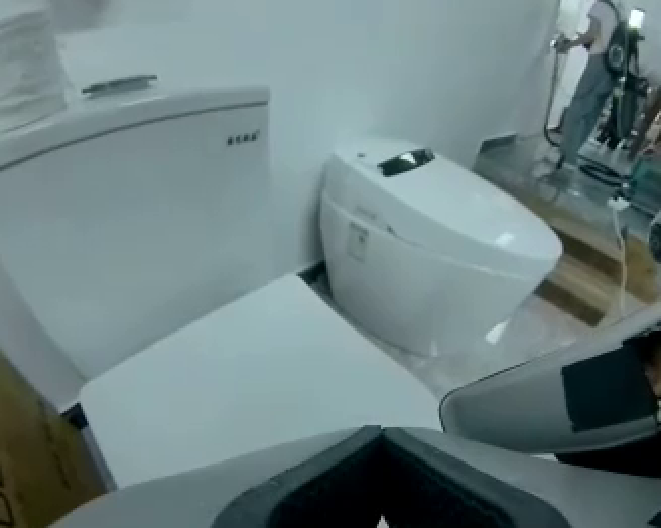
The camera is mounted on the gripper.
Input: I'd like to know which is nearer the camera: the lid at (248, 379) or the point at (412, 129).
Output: The lid at (248, 379) is the nearer one.
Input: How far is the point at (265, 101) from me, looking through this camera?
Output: Approximately 36.9 cm.
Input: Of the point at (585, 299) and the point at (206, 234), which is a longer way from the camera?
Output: I think the point at (585, 299).
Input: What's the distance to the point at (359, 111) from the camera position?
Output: I'd say 87.9 cm.
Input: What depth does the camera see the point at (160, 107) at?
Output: Looks like 28.8 cm.
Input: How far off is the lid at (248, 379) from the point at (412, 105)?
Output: It's about 107.6 cm.
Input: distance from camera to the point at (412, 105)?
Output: 103.9 cm.
